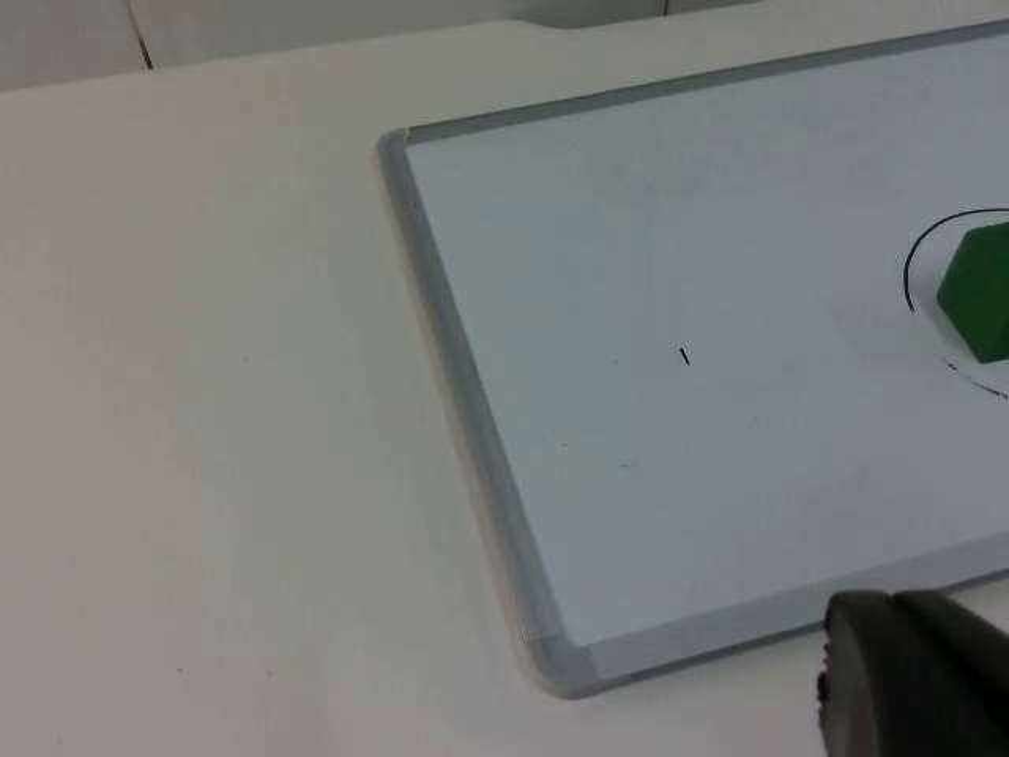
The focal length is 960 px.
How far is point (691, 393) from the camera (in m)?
0.489
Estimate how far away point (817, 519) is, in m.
0.441
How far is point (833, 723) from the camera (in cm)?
11.6
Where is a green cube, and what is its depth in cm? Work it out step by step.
Pixel: (975, 284)
Edges: (973, 229), (973, 352)
Apparent size = 352 - 229 = 123 px
True size ≈ 6.2 cm
Depth = focal length · true size / apparent size = 960 · 6.2 / 123 = 48.4 cm
